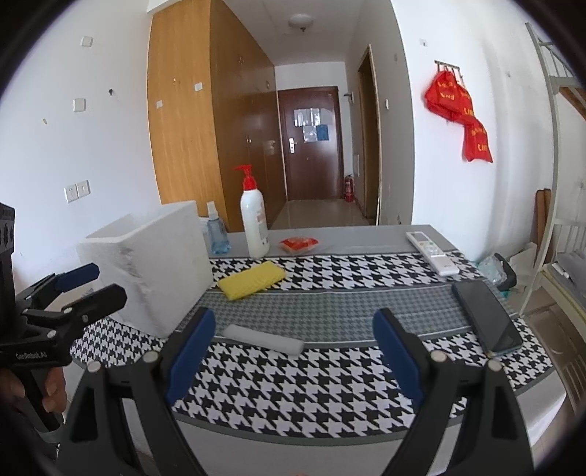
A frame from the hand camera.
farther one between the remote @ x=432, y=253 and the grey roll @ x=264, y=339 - the remote
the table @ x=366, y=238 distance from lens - 53 cm
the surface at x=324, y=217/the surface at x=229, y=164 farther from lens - the surface at x=324, y=217
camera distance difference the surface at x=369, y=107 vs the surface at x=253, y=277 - 181 cm
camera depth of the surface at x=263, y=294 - 37 cm
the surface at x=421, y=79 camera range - 89 cm
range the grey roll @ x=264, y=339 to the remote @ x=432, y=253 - 36 cm
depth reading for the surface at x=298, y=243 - 48 cm
